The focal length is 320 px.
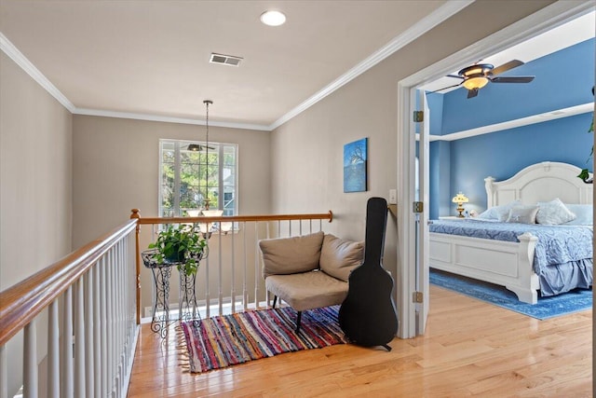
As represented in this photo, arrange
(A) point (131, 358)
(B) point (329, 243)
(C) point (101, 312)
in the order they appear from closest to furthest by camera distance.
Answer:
(C) point (101, 312)
(A) point (131, 358)
(B) point (329, 243)

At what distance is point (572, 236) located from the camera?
3914mm

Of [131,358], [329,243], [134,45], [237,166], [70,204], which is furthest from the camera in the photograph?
[237,166]

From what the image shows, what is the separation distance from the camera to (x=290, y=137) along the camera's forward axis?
5016 mm

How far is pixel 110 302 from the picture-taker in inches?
60.6

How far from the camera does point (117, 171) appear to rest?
494 cm

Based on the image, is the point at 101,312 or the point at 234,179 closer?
the point at 101,312

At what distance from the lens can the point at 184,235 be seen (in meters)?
2.67

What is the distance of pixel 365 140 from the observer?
3.13 m

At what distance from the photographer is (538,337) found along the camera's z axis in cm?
268

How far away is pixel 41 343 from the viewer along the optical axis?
328 centimetres

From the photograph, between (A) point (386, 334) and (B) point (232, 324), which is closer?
(A) point (386, 334)

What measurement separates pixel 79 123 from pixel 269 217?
11.2 ft

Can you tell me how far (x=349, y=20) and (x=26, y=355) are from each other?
2548 millimetres

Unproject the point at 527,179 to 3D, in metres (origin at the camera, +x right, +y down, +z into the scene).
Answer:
(4.18, -0.36, 5.87)

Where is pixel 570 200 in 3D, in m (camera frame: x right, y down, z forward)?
(4.47, 0.03, 5.30)

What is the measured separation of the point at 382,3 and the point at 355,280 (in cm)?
198

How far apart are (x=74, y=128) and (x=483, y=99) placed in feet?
22.5

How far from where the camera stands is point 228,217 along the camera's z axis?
130 inches

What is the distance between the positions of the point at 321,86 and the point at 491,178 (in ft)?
15.4

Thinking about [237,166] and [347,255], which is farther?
[237,166]

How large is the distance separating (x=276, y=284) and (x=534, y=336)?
2.23 metres

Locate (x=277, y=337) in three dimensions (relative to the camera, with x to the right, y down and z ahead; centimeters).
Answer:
(-16, 113, 264)
